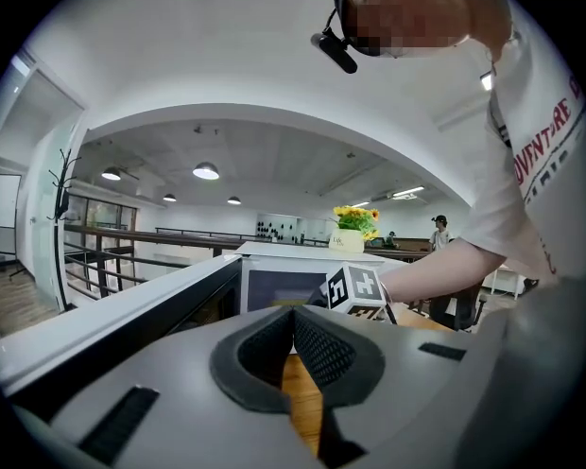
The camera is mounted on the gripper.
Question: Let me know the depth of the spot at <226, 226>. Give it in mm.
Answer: 5923

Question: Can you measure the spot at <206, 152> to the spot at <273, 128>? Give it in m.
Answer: 2.05

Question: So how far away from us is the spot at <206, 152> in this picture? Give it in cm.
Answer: 321

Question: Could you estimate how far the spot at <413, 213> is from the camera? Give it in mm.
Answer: 4283

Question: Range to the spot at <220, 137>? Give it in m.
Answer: 2.66

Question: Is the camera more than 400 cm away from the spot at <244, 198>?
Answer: yep

